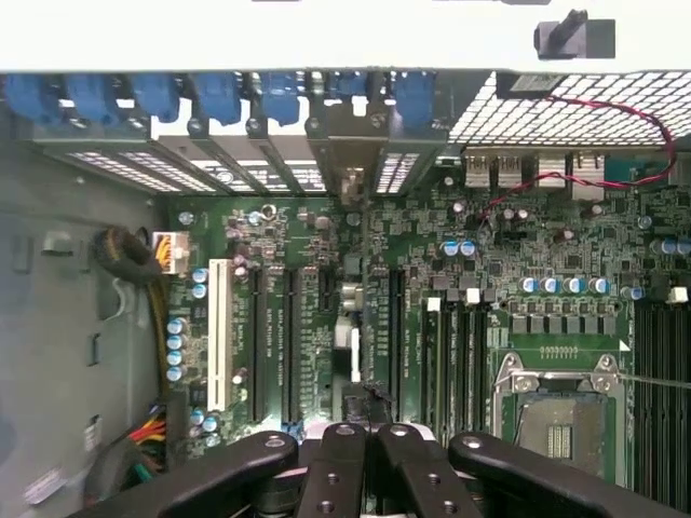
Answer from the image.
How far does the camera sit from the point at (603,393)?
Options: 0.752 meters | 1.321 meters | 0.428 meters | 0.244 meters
0.244 meters
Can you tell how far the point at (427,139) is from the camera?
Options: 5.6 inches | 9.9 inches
5.6 inches
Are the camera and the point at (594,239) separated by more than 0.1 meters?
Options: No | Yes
Yes
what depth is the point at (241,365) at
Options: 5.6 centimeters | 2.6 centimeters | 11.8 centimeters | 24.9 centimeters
24.9 centimeters
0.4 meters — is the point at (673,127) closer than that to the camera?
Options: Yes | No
Yes
